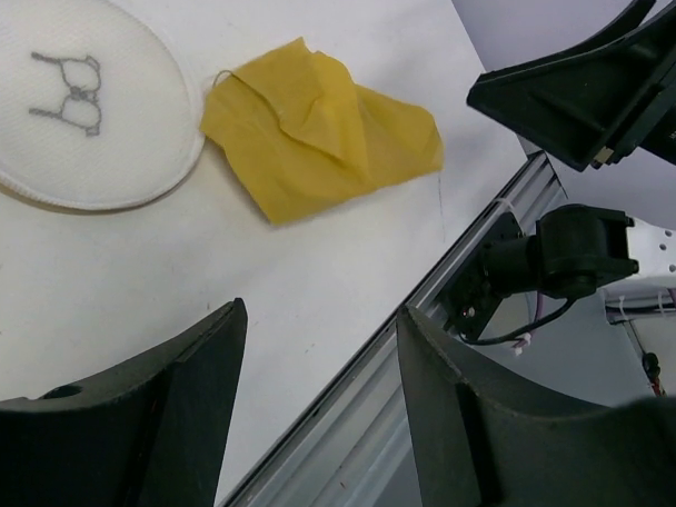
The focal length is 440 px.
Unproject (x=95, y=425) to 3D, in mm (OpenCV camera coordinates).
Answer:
(-34, 24, 59)

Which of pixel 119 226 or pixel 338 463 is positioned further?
pixel 338 463

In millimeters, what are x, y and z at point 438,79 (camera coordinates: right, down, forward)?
(128, -222, 555)

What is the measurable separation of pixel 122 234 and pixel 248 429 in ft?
0.524

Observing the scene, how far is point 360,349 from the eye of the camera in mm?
386

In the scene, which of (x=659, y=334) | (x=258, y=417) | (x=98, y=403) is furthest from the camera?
(x=659, y=334)

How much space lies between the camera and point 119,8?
308mm

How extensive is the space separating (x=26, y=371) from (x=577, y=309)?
2.284ft

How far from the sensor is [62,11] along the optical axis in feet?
0.936

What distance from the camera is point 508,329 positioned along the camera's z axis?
1.746 feet

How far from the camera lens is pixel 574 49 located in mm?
269

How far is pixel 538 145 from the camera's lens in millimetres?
260

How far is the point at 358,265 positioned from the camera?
1.326 ft

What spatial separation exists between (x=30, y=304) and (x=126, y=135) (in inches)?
4.90

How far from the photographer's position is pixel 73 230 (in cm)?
26.4

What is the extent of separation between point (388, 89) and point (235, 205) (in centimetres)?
24.9

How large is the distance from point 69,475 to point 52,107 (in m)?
0.284

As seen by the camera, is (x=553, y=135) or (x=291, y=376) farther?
(x=291, y=376)

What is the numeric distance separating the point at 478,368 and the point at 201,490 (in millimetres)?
72

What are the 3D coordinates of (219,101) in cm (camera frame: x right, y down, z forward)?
(-8.8, -11.3, 32.3)

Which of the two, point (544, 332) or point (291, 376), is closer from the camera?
point (291, 376)

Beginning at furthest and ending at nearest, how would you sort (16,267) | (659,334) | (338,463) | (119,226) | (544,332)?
(659,334) > (544,332) > (338,463) > (119,226) > (16,267)

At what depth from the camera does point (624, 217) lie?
417mm
